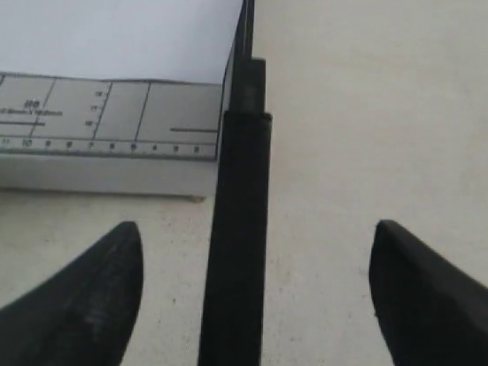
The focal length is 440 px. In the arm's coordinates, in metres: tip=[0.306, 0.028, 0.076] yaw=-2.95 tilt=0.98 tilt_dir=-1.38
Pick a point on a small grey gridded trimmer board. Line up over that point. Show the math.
Small grey gridded trimmer board: at (53, 133)
Going straight down, the gripper lands at: (254, 329)
Error right in the image ≈ -0.099 m
Error up in the image ≈ 0.081 m
Image right, in the arm's axes = (cos(yaw), sin(yaw)) = (cos(-2.95), sin(-2.95)) = (-0.982, -0.190)
Image up, in the arm's axes = (-sin(yaw), cos(yaw)) = (0.190, -0.982)
Move = error right · image right + error up · image up = -0.099 · (-0.982, -0.190) + 0.081 · (0.190, -0.982) = (0.113, -0.061) m
Target = tip + move = (0.306, 0.028) + (0.113, -0.061) = (0.419, -0.033) m
Distance to move = √(0.113² + (-0.061)²) = 0.128 m
Lined up before moving (within 0.02 m)? 0.128 ≥ 0.02, so no
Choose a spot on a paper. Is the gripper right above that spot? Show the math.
Paper: at (53, 20)
Going straight down, the gripper lands at: (254, 329)
Error right in the image ≈ -0.124 m
Error up in the image ≈ 0.168 m
Image right, in the arm's axes = (cos(yaw), sin(yaw)) = (cos(-2.95), sin(-2.95)) = (-0.982, -0.190)
Image up, in the arm's axes = (-sin(yaw), cos(yaw)) = (0.190, -0.982)
Move = error right · image right + error up · image up = -0.124 · (-0.982, -0.190) + 0.168 · (0.190, -0.982) = (0.154, -0.141) m
Target = tip + move = (0.306, 0.028) + (0.154, -0.141) = (0.460, -0.113) m
Distance to move = √(0.154² + (-0.141)²) = 0.209 m
Lined up (within 0.02 m)? 0.209 ≥ 0.02, so no
